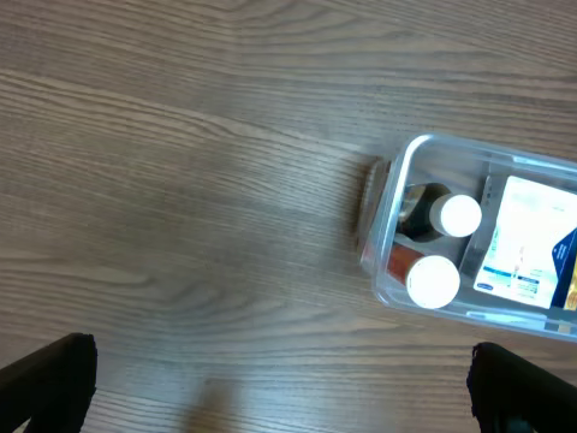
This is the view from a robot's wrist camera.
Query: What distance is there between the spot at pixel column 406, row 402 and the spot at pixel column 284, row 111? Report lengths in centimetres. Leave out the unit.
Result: 32.1
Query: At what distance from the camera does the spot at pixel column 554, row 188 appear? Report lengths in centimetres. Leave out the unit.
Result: 35.7
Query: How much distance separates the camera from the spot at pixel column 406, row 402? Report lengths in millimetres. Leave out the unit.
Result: 404
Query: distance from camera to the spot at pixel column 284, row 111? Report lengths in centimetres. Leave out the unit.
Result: 37.0
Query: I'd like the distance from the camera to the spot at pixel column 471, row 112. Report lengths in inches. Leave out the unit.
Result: 15.3
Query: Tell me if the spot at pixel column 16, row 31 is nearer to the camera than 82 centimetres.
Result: Yes
